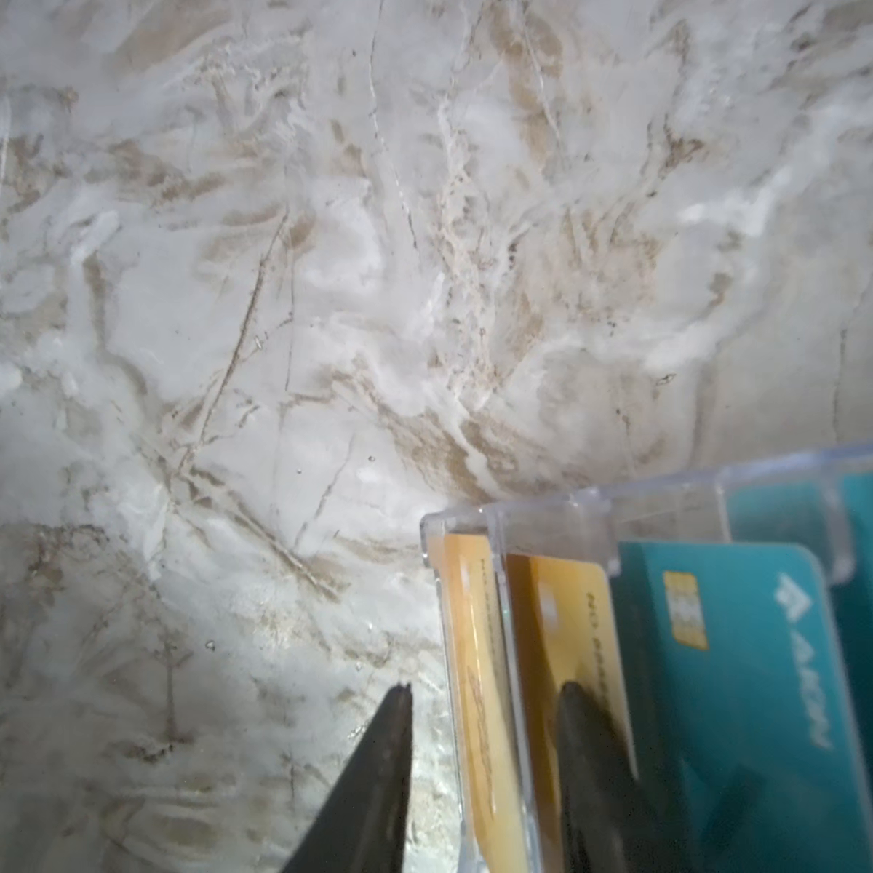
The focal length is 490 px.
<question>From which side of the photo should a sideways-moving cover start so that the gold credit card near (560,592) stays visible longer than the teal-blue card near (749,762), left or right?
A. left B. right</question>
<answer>B</answer>
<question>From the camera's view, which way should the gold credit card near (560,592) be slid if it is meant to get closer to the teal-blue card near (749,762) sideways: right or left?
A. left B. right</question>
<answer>B</answer>
